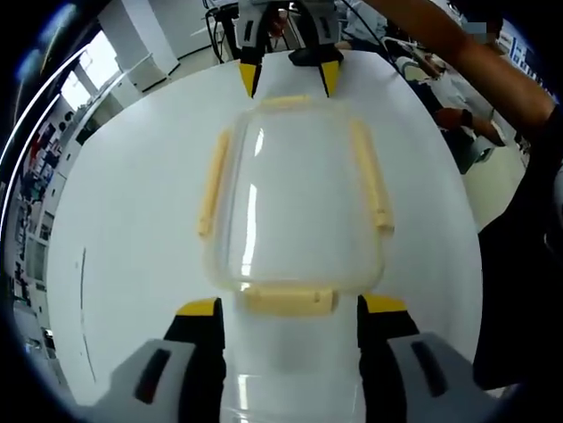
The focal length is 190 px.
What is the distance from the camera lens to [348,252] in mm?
132

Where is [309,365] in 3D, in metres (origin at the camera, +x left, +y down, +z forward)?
(-0.020, 0.116, 0.106)

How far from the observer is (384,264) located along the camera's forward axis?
0.13 meters

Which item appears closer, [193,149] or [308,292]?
[308,292]

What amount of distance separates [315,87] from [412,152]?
0.512 feet

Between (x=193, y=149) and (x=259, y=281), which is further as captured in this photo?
(x=193, y=149)

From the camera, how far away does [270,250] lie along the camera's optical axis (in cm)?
14.4

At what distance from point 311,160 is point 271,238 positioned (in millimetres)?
81

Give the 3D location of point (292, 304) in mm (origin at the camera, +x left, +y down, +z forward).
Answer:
(-8, 66, 121)

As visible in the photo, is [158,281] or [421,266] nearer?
[421,266]

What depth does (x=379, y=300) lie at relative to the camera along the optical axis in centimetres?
8.4

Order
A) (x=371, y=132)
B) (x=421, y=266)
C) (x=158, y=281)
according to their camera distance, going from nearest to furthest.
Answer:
1. (x=421, y=266)
2. (x=158, y=281)
3. (x=371, y=132)

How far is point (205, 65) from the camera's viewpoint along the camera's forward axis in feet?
7.13

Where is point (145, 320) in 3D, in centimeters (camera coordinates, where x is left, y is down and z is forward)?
(14.7, 11.6, 13.6)

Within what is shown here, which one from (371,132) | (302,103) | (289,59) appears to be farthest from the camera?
(289,59)

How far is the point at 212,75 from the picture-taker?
0.996ft

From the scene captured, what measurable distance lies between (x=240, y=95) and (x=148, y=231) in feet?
0.74

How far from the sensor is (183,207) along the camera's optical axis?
0.581 ft

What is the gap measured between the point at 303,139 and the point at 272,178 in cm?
5.5

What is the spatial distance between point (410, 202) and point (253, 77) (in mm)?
211

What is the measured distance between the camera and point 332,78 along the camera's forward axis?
16.8cm

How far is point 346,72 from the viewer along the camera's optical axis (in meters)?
0.23

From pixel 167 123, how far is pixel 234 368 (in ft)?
1.15
